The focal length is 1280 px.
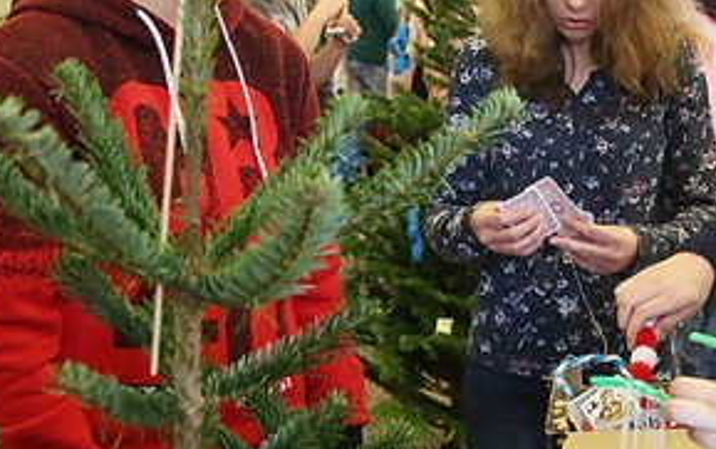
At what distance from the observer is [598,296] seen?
2144 mm

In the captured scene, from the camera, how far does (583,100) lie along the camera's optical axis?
84.7 inches

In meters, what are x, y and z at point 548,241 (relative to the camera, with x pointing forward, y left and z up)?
(2.12, -0.32, -0.03)

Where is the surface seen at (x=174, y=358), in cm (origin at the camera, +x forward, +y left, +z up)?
(92, 13, -9)

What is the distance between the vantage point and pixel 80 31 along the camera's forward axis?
5.64ft

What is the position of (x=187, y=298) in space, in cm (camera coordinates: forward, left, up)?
(88, 11, -5)

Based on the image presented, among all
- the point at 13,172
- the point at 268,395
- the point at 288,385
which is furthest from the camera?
the point at 288,385

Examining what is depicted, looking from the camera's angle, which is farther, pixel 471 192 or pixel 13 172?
pixel 471 192

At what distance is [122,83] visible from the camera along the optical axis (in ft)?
5.68

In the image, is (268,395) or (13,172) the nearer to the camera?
(13,172)

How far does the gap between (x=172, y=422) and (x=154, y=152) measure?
0.82 m

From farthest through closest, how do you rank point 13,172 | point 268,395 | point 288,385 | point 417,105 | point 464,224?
1. point 417,105
2. point 464,224
3. point 288,385
4. point 268,395
5. point 13,172

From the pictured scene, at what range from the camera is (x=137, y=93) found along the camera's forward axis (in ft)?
5.68

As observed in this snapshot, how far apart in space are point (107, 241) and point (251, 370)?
0.18 metres

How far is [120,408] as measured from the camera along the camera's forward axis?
0.86 metres

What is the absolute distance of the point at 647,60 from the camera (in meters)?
2.09

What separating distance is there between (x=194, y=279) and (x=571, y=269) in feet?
4.47

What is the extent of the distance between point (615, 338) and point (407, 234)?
180 centimetres

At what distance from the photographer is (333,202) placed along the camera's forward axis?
75 centimetres

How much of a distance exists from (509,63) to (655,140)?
0.28 metres

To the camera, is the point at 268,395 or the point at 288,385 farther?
the point at 288,385

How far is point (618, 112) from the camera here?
2.14 metres

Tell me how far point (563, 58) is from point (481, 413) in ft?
2.01
